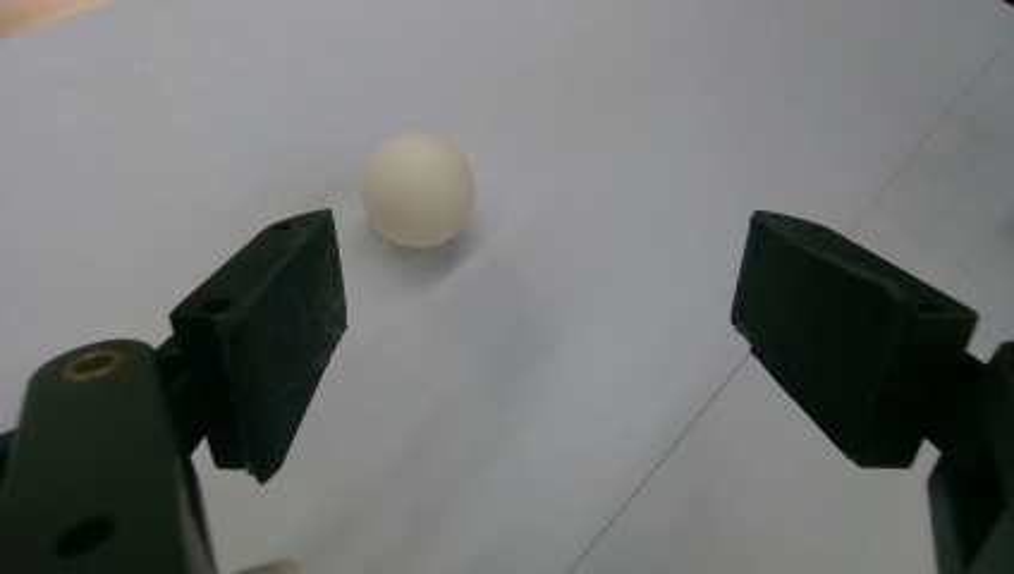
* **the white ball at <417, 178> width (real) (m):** 0.04
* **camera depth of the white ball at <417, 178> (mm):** 168
